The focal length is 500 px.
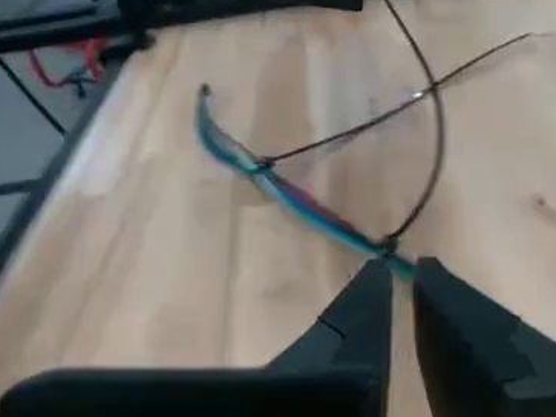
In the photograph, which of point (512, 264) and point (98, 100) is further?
point (98, 100)

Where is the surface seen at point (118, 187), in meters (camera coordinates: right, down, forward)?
(-0.107, -0.015, 0.360)

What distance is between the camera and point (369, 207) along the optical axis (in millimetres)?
290

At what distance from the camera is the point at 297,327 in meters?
0.240

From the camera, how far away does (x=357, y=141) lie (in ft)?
1.121

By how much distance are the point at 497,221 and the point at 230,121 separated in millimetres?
223

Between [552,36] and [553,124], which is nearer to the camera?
[553,124]

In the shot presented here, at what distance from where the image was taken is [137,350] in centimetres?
25.2

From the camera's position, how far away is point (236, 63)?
1.565 ft

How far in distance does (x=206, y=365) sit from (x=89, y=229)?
14.1 cm

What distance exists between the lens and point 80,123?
17.53 inches

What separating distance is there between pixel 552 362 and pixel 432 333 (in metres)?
0.030

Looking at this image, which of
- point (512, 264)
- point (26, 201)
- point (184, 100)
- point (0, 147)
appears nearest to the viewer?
point (512, 264)

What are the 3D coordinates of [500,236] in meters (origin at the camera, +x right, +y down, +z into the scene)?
(0.118, 0.015, 0.250)

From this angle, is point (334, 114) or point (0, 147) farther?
point (0, 147)

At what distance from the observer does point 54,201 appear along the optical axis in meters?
0.363

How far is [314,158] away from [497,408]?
28.4cm

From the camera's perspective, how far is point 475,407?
6.8 cm

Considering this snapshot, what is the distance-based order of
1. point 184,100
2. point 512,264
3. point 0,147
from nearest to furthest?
point 512,264
point 184,100
point 0,147

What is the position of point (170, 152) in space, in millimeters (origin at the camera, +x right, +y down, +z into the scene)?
(-77, -42, 381)

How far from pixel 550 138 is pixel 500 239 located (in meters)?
0.100

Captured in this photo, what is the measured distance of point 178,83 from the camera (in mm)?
467

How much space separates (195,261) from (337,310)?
21.9cm
